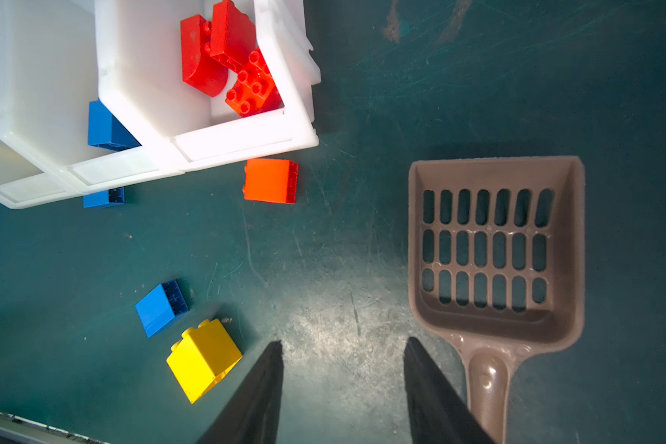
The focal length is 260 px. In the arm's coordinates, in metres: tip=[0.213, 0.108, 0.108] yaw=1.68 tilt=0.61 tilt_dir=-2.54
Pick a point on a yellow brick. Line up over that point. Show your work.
Yellow brick: pixel (206, 354)
Going straight down, the gripper lands at: (377, 289)
Gap right in the image ≈ -0.129 m
Gap up in the image ≈ -0.049 m
Image right, in the arm's axes = (cos(yaw), sin(yaw)) = (cos(1.68), sin(1.68)) = (-0.109, 0.994)
Image up, in the arm's axes = (-sin(yaw), cos(yaw)) = (-0.994, -0.109)
Move = gap right · image right + gap up · image up = -0.129 · (-0.109, 0.994) + (-0.049) · (-0.994, -0.109) = (0.063, -0.123) m
New position = tip + move = (0.213, 0.108) + (0.063, -0.123) = (0.276, -0.015) m
Length of the move = √(0.063² + (-0.123)²) = 0.138 m
Lined up already (within 0.02 m)? 0.138 ≥ 0.02, so no
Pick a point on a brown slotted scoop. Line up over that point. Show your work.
Brown slotted scoop: pixel (496, 213)
Going straight down, the gripper lands at: (377, 289)
Gap right in the image ≈ 0.077 m
Gap up in the image ≈ 0.051 m
Image right, in the arm's axes = (cos(yaw), sin(yaw)) = (cos(1.68), sin(1.68)) = (-0.109, 0.994)
Image up, in the arm's axes = (-sin(yaw), cos(yaw)) = (-0.994, -0.109)
Move = gap right · image right + gap up · image up = 0.077 · (-0.109, 0.994) + 0.051 · (-0.994, -0.109) = (-0.059, 0.071) m
New position = tip + move = (0.213, 0.108) + (-0.059, 0.071) = (0.154, 0.179) m
Length of the move = √((-0.059)² + 0.071²) = 0.092 m
Lined up already (within 0.02 m)? 0.092 ≥ 0.02, so no
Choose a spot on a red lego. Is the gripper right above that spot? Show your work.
Red lego: pixel (204, 72)
Going straight down, the gripper lands at: (377, 289)
Gap right in the image ≈ -0.133 m
Gap up in the image ≈ 0.159 m
Image right, in the arm's axes = (cos(yaw), sin(yaw)) = (cos(1.68), sin(1.68)) = (-0.109, 0.994)
Image up, in the arm's axes = (-sin(yaw), cos(yaw)) = (-0.994, -0.109)
Move = gap right · image right + gap up · image up = -0.133 · (-0.109, 0.994) + 0.159 · (-0.994, -0.109) = (-0.144, -0.150) m
New position = tip + move = (0.213, 0.108) + (-0.144, -0.150) = (0.069, -0.042) m
Length of the move = √((-0.144)² + (-0.150)²) = 0.208 m
Lined up (within 0.02 m)? 0.208 ≥ 0.02, so no
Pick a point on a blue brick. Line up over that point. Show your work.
Blue brick: pixel (163, 305)
Going straight down, the gripper lands at: (377, 289)
Gap right in the image ≈ -0.190 m
Gap up in the image ≈ -0.022 m
Image right, in the arm's axes = (cos(yaw), sin(yaw)) = (cos(1.68), sin(1.68)) = (-0.109, 0.994)
Image up, in the arm's axes = (-sin(yaw), cos(yaw)) = (-0.994, -0.109)
Move = gap right · image right + gap up · image up = -0.190 · (-0.109, 0.994) + (-0.022) · (-0.994, -0.109) = (0.043, -0.186) m
New position = tip + move = (0.213, 0.108) + (0.043, -0.186) = (0.256, -0.078) m
Length of the move = √(0.043² + (-0.186)²) = 0.191 m
Lined up already (within 0.02 m)? 0.191 ≥ 0.02, so no
